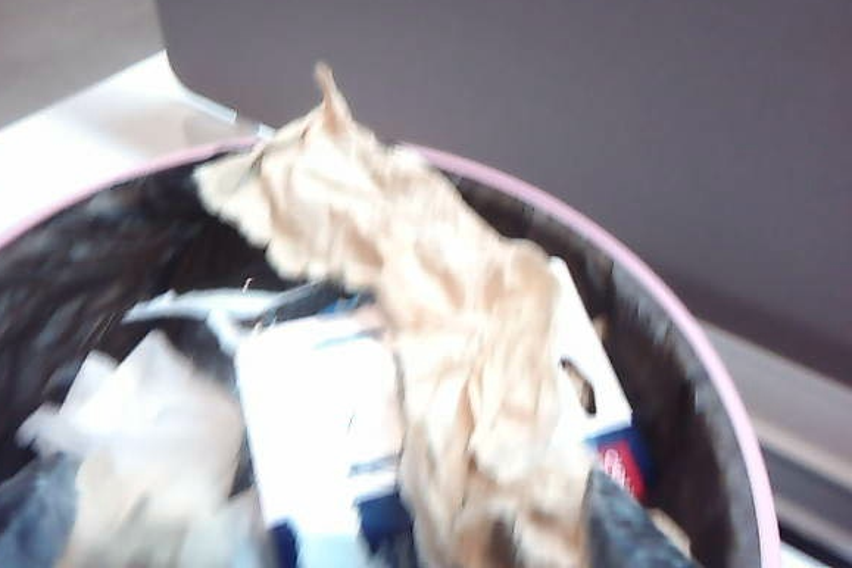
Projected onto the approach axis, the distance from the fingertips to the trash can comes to 11.4 centimetres.
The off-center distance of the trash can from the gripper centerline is 11.0 centimetres left.
